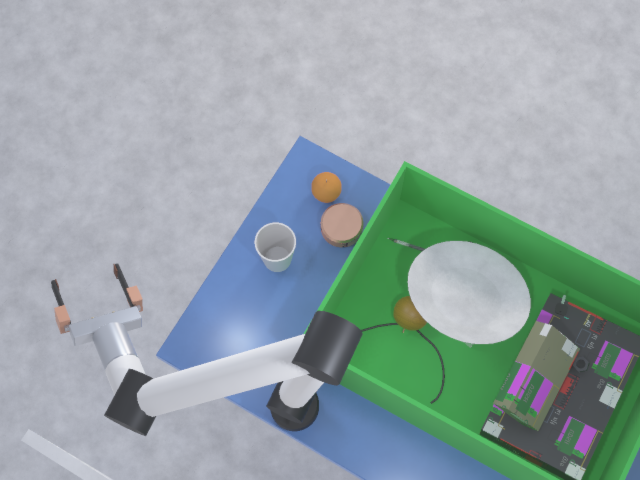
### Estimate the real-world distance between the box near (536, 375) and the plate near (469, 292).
0.20 m

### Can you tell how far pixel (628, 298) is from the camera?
1.94 m

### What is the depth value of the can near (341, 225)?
2.05 m

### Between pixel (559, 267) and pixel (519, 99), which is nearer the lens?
Pixel (559, 267)

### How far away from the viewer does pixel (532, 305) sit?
2.03 m

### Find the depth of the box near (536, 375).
1.84 m

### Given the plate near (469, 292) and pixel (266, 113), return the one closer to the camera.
The plate near (469, 292)

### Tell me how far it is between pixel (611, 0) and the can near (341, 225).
1.57 m

